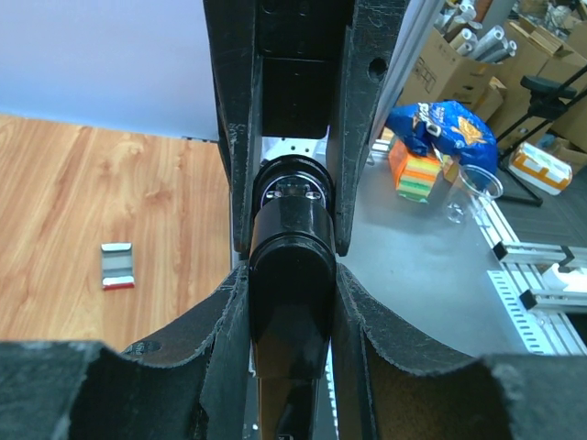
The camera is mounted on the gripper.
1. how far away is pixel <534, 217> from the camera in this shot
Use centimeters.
242.3 cm
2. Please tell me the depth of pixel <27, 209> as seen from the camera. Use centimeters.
55.8 cm
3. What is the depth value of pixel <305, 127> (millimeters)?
206 mm
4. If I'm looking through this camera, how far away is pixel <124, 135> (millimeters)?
718 mm
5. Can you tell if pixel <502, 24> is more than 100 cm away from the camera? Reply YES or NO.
YES
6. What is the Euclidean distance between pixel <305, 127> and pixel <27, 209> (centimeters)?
52.1 cm
